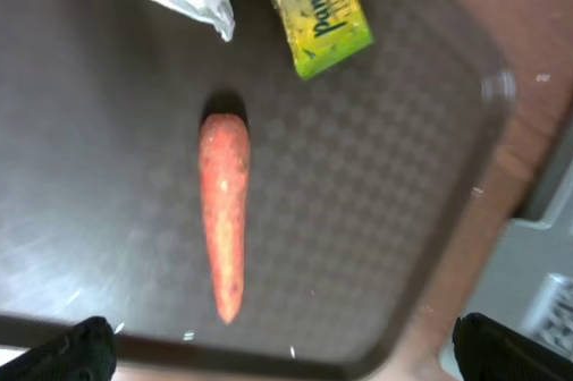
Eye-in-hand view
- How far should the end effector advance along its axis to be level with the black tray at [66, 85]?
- 0.117 m
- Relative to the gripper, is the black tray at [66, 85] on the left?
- yes
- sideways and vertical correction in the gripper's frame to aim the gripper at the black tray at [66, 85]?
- 0.106 m to the left, 0.046 m up
